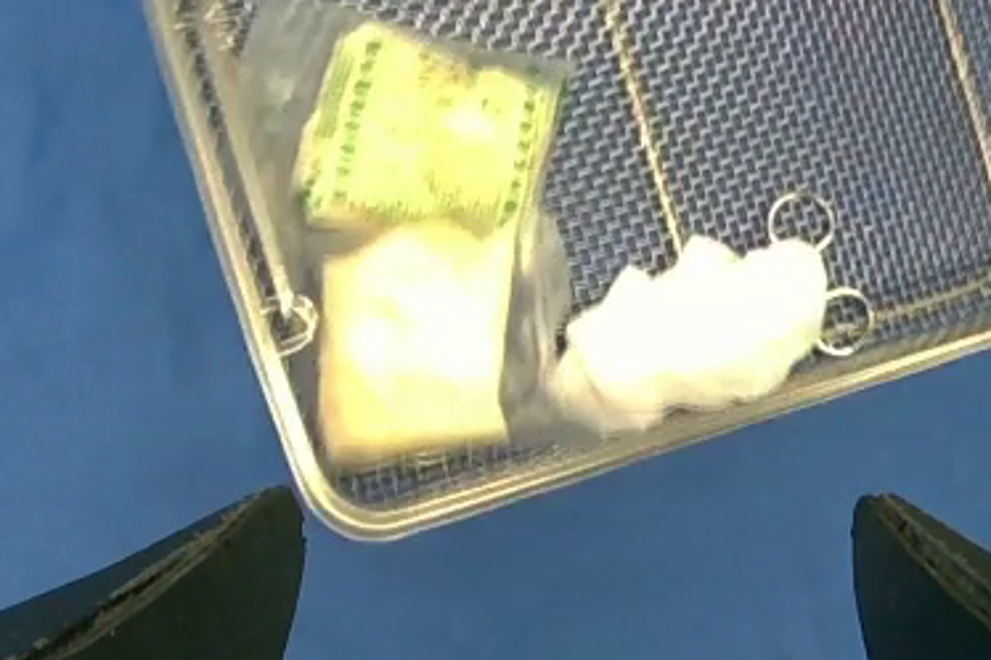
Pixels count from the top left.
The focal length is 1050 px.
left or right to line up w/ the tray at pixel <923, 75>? right
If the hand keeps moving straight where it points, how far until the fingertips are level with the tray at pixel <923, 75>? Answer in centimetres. 32.2
